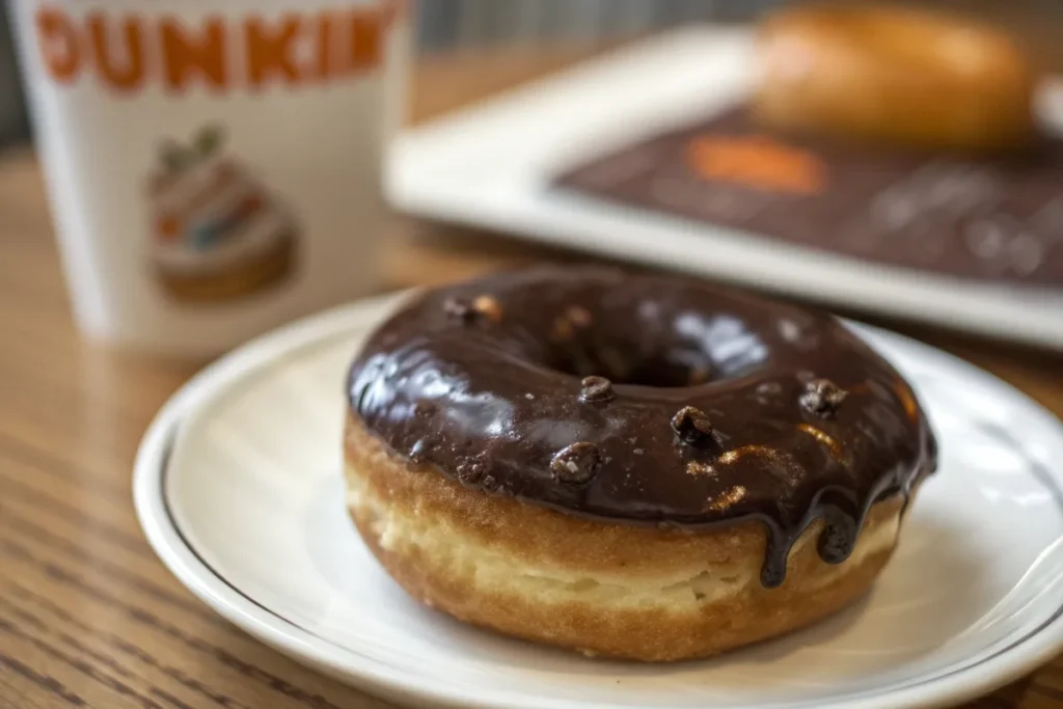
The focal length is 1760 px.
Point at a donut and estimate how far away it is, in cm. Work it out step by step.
Location: (628, 458)
Edge pixels: (344, 441), (922, 480)
Apparent size = sqrt((922 - 344)^2 + (480 - 441)^2) = 579 px
True size ≈ 8.9 cm
Depth = focal length * true size / apparent size = 1760 * 8.9 / 579 = 27.1 cm
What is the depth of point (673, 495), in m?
0.259
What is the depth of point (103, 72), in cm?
34.2
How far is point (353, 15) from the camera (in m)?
0.358
